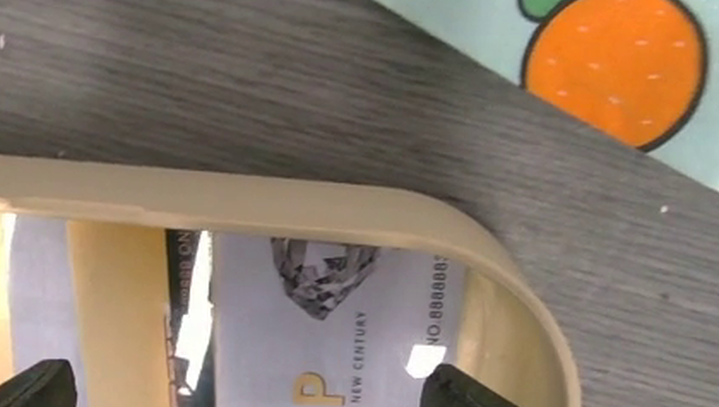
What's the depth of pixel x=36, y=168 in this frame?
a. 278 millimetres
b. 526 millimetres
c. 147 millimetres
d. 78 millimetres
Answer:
c
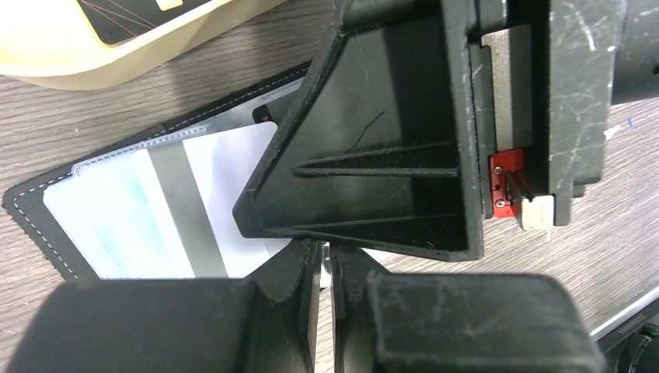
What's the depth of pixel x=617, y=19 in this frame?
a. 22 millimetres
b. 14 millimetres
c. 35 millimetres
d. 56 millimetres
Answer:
d
